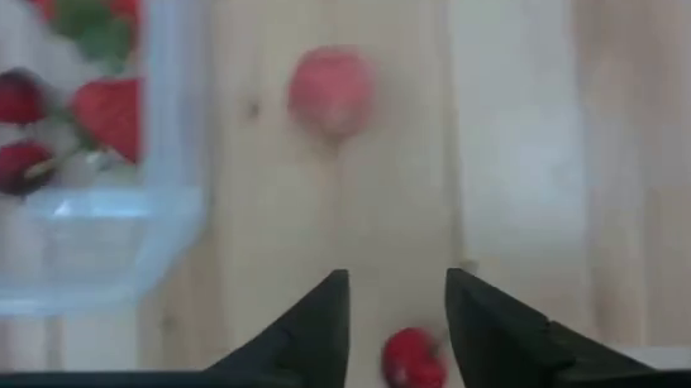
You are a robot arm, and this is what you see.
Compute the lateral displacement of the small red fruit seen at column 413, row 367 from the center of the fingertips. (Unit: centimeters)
It's 0.7 centimeters to the right.
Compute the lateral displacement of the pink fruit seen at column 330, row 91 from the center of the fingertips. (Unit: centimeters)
It's 2.0 centimeters to the left.
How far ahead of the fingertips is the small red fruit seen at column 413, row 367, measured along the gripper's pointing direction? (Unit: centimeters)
Roughly 1.4 centimeters ahead of the tips.
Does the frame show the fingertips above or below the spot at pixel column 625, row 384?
In the frame, the fingertips are above the spot at pixel column 625, row 384.
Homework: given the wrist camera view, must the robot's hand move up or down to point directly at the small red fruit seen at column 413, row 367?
Down, in its own frame.
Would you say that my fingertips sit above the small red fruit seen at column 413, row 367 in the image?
Yes.
